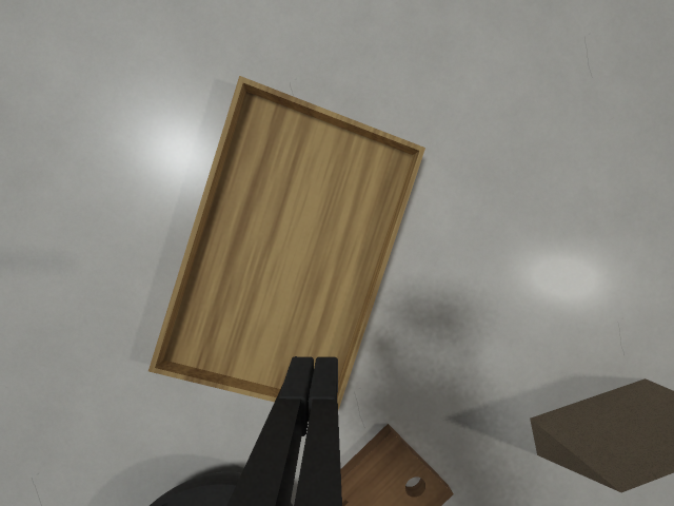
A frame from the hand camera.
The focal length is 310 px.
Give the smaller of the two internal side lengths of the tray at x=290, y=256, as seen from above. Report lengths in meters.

0.132 meters

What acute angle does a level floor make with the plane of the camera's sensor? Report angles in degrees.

8 degrees

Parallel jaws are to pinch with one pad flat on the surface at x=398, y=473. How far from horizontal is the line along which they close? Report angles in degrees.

90 degrees

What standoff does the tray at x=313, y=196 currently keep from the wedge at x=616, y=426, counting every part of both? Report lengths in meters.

0.175 meters

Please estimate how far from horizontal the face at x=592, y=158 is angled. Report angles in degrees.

0 degrees

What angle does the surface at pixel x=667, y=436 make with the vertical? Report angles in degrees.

0 degrees

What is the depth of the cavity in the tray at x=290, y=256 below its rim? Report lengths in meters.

0.014 meters

